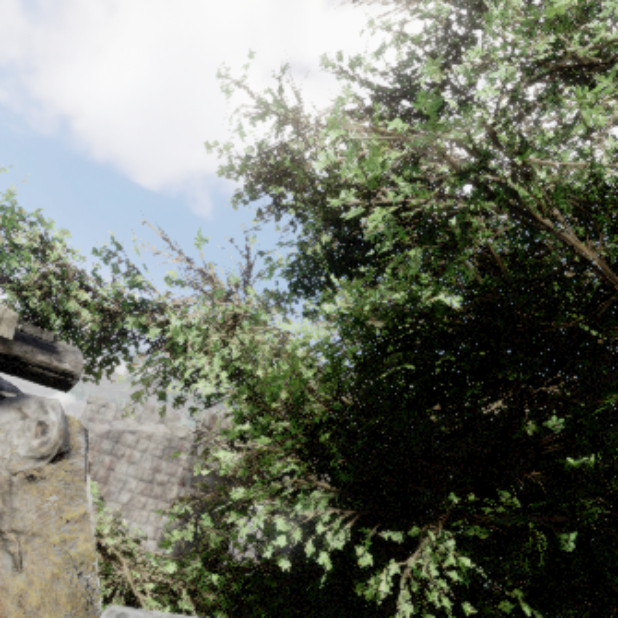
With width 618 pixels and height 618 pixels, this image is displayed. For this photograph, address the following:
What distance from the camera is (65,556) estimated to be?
2.91 meters

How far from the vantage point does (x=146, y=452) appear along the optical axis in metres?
20.2

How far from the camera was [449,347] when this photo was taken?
2888mm

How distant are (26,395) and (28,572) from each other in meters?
1.12

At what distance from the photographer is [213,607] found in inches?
147

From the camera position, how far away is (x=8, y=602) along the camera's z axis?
247cm

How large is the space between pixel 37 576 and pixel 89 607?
0.32m

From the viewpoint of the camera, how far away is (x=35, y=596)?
2.60 meters

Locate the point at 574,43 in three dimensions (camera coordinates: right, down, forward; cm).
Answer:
(136, -132, 345)

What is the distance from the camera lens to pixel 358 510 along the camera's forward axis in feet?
9.88

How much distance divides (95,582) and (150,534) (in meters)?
19.0

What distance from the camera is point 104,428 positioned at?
1931cm

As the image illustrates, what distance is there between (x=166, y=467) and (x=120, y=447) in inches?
81.1

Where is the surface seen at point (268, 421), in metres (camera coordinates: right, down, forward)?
(-0.27, 0.75, 3.74)

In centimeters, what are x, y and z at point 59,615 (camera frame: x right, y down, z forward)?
(-123, 151, 263)

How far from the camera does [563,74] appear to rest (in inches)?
138

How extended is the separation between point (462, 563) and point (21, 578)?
213 centimetres
